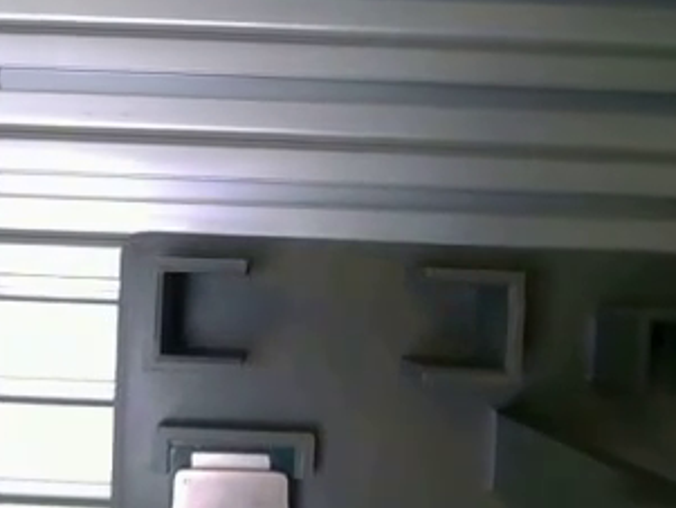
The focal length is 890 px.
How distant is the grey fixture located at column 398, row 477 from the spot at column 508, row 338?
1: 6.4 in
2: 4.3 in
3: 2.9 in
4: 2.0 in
3
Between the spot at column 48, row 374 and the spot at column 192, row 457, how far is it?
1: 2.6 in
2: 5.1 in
1
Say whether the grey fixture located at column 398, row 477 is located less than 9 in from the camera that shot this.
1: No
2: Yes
1
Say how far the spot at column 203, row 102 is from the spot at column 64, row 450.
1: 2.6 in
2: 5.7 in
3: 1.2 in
2
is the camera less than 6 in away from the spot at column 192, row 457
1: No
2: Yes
1
